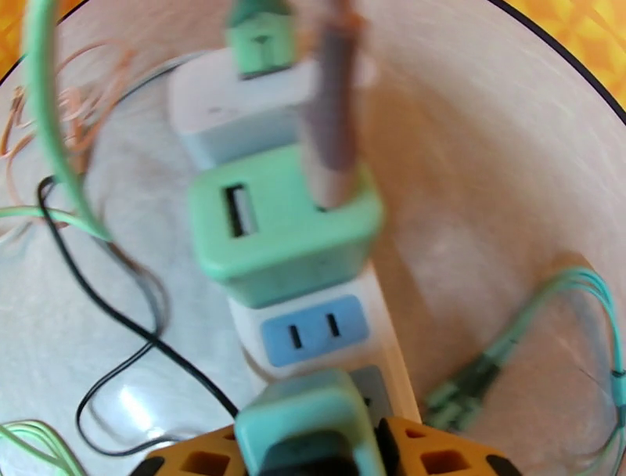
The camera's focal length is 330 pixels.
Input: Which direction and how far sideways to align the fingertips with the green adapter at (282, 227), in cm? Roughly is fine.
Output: 1 cm to the left
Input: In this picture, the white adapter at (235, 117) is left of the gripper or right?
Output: Left
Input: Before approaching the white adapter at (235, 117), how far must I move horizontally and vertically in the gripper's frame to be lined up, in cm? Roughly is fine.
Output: 2 cm to the left, then 8 cm up
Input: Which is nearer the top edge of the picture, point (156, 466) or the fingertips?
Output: The fingertips
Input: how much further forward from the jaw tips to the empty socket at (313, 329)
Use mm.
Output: Approximately 11 mm
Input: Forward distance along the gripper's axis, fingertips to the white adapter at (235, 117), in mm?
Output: Approximately 22 mm
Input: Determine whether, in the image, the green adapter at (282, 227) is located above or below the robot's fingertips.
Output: Above
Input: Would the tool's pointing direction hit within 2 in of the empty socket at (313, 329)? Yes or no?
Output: Yes
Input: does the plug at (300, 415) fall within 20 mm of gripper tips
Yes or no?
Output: No
